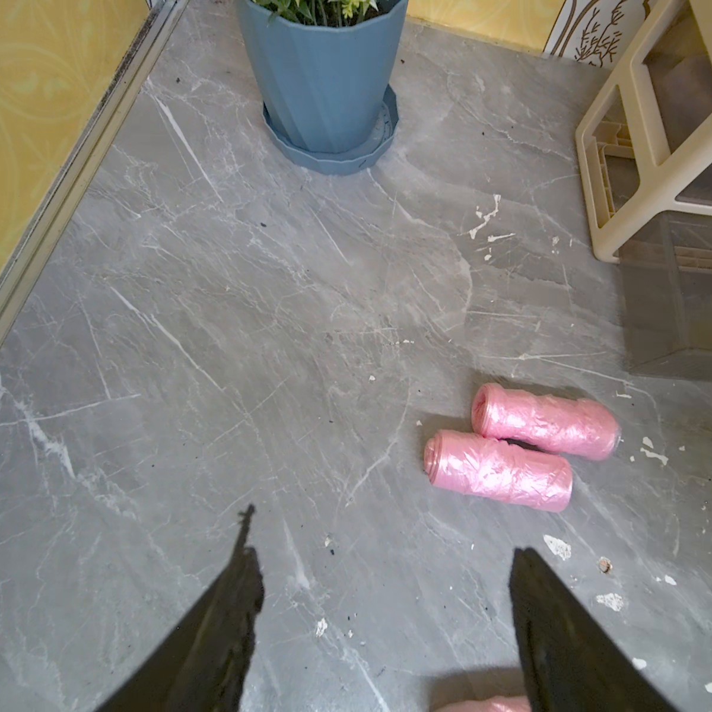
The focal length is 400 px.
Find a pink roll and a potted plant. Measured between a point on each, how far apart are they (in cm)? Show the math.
Pink roll: at (479, 466), depth ≈ 27.4 cm
Potted plant: at (320, 45), depth ≈ 27.4 cm
Gap across the image ≈ 29.2 cm
Depth gap = 27.4 - 27.4 = 0.0 cm
Distance = √(gap across the image² + depth gap²) = √(29.2² + 0.0²) = 29.2 cm
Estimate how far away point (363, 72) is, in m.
0.306
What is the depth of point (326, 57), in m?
0.282
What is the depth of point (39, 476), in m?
0.269
